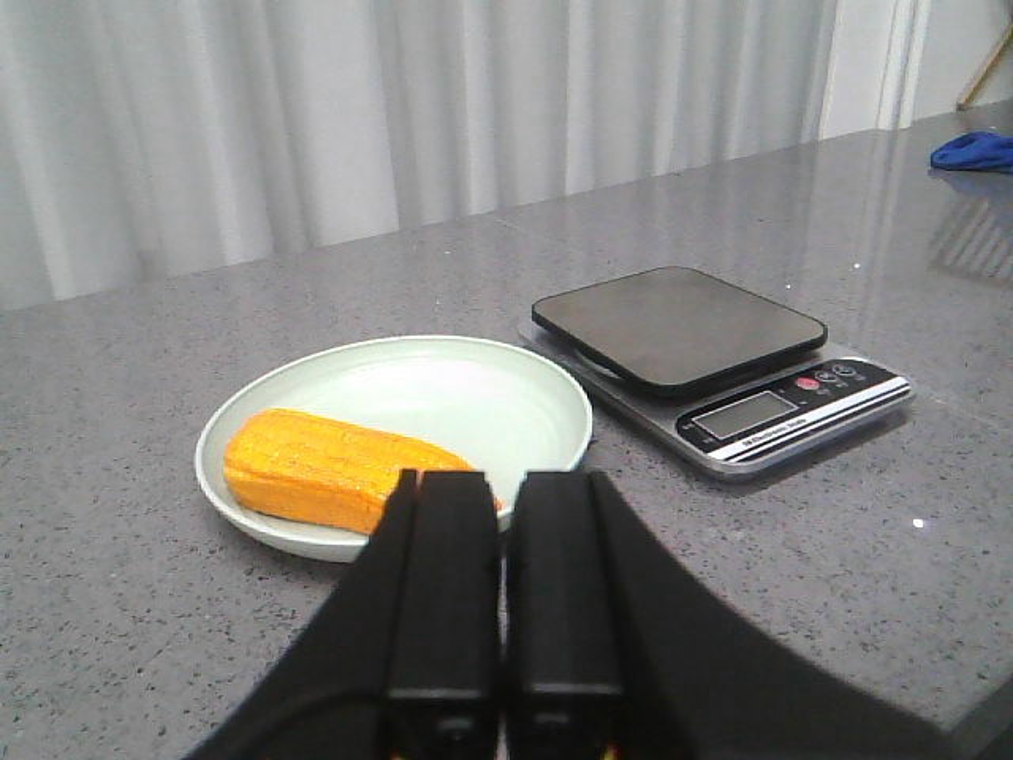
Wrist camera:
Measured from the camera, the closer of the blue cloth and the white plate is the white plate.
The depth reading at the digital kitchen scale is forty-three centimetres.
